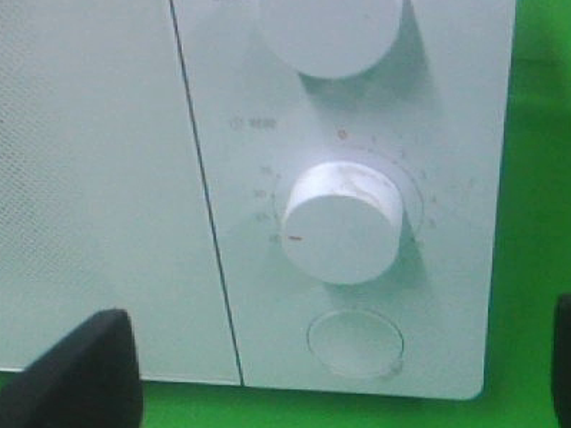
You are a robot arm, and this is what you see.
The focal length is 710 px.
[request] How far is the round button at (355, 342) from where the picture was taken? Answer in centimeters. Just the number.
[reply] 26.7
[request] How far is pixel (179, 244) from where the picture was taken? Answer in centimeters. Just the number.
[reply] 25.2
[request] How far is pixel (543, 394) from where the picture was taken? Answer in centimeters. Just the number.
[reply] 28.7
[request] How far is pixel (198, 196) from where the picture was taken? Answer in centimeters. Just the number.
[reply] 23.7
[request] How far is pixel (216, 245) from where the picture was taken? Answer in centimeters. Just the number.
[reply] 25.1
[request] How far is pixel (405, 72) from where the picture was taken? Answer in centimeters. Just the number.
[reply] 19.6
